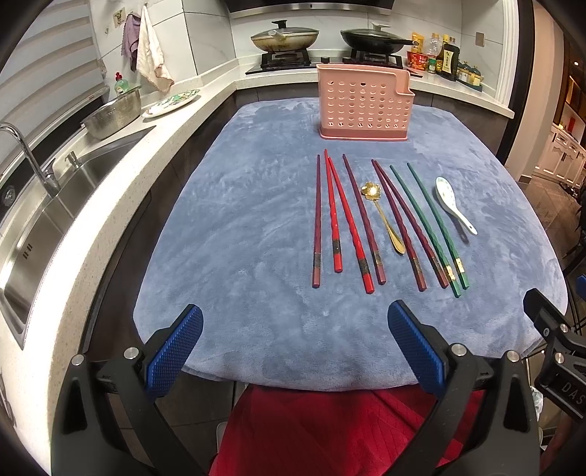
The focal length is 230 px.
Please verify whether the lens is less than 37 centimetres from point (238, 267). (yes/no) Yes
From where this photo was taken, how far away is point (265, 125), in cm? Somewhere near 47.9 centimetres.
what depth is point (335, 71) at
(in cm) 29.9 centimetres.
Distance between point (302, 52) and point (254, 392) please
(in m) About 1.200 metres.
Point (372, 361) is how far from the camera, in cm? It's 17.8 centimetres away.
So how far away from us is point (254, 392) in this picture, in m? Looks like 0.206 metres.
